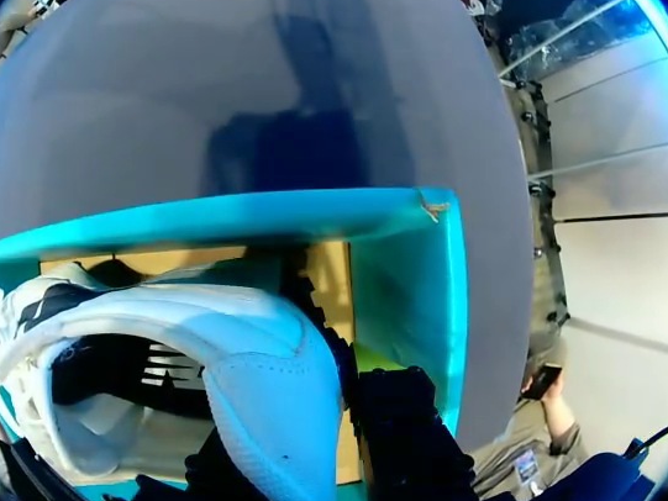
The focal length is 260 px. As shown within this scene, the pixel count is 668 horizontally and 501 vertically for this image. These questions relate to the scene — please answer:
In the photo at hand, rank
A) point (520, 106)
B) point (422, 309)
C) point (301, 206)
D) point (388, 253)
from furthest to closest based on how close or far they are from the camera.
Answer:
point (520, 106) > point (388, 253) > point (422, 309) > point (301, 206)

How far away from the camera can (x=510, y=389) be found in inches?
10.23

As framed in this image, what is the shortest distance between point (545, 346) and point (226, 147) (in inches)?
41.42

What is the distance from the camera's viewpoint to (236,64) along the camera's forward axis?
0.193m

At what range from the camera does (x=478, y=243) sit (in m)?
0.237

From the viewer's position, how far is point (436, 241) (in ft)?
0.264

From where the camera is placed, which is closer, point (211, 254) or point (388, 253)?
point (388, 253)

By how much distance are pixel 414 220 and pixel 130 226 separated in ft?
0.297

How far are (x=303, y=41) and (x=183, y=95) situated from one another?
0.132 meters

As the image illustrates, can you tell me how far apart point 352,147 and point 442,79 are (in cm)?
14.9

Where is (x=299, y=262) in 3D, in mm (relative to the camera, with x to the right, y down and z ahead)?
(-27, 9, 205)

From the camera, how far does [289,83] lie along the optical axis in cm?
20.3

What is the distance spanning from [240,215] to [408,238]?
65mm

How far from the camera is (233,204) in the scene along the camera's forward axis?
0.219 ft

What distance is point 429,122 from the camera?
0.226 metres

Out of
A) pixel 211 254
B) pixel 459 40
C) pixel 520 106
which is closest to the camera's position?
pixel 211 254

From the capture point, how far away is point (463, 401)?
0.801ft

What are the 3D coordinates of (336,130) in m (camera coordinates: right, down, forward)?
(0.002, -0.105, 0.211)

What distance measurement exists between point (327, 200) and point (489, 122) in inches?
11.24

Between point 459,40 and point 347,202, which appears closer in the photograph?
point 347,202

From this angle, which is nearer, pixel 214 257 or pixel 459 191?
pixel 214 257

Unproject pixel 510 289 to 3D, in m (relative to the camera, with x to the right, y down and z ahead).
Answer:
(0.203, 0.046, 0.249)

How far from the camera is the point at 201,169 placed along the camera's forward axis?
0.632 ft
